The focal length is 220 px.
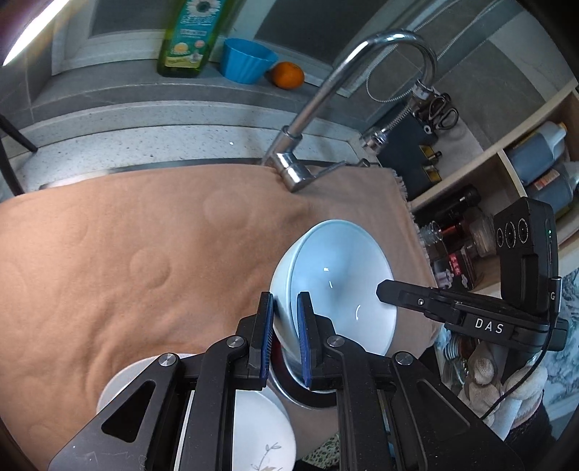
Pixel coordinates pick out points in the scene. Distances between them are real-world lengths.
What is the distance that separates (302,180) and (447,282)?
18.57 inches

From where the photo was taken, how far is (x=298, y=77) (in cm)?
37.1

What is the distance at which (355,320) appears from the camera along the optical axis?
0.163m

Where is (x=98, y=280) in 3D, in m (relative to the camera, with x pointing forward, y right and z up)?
(0.168, -0.195, -0.042)

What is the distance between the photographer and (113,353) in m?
0.147

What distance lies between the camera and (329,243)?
0.159 m

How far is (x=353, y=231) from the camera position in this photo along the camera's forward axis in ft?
0.529

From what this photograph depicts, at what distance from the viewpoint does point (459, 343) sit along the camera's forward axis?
790 millimetres

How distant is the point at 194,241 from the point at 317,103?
0.770 ft

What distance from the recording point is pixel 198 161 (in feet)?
1.071

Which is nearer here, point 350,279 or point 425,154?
point 350,279

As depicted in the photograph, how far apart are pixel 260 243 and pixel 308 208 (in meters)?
0.109

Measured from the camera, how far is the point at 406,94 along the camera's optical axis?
0.432 m

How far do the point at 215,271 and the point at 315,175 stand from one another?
8.00 inches

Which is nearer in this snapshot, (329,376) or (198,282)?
(329,376)

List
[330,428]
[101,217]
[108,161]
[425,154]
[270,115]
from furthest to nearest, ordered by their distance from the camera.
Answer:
[425,154] > [270,115] > [108,161] > [330,428] > [101,217]

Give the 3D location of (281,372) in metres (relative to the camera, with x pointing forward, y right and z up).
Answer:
(0.167, -0.003, -0.114)
